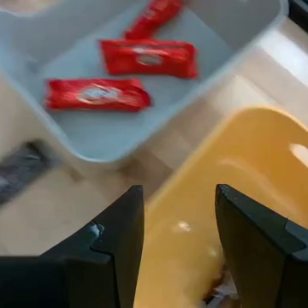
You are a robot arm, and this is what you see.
1. How far the fingers are from the yellow bin seen at column 298, row 188?
~15.4 cm.
